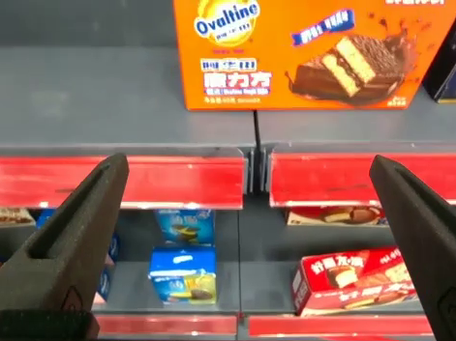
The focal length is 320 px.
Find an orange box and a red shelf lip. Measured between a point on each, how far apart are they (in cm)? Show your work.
Orange box: at (276, 53), depth ≈ 20.9 cm
Red shelf lip: at (175, 182), depth ≈ 22.4 cm
Gap across the image ≈ 11.0 cm
Depth gap = 22.4 - 20.9 = 1.5 cm
Total distance = √(gap across the image² + depth gap²) = √(11.0² + 1.5²) = 11.1 cm
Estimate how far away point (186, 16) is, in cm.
18.9
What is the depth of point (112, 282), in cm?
57.9
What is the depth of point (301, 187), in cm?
23.0
